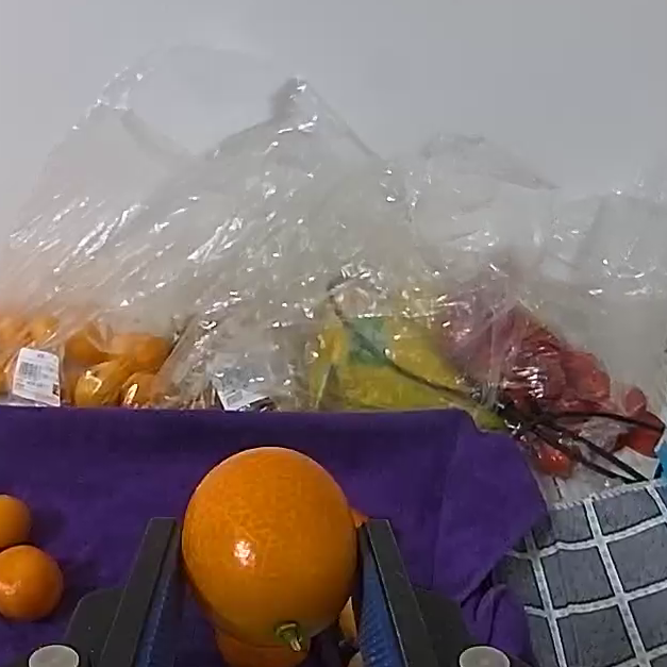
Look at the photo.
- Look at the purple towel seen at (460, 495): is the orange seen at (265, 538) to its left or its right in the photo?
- left
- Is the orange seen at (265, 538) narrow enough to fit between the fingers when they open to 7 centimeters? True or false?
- true
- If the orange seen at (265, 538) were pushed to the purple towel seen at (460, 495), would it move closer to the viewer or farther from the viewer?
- farther
